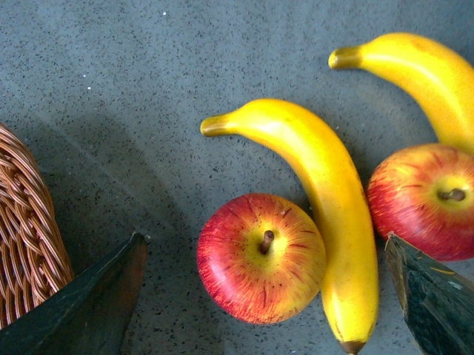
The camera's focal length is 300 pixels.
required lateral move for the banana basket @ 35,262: left
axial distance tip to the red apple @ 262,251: 4 centimeters
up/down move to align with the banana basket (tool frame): 4 centimeters down
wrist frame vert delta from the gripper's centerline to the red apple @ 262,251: 4 centimeters down
